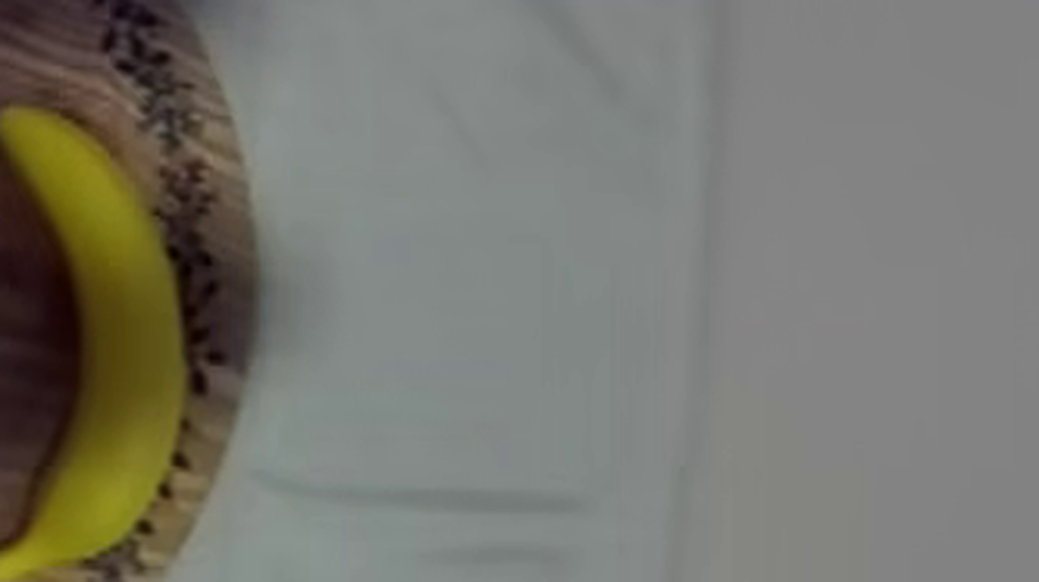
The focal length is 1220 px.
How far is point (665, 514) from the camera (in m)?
0.51
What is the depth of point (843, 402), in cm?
46.5
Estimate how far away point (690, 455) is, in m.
0.52
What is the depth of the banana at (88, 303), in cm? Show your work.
Actual span ≈ 12.7 cm
Edges: (80, 558), (94, 142)
Apparent span = sqrt((94 - 80)^2 + (558 - 142)^2) = 416 px
Depth = focal length * actual span / apparent span = 1220 * 12.7 / 416 = 37.2 cm
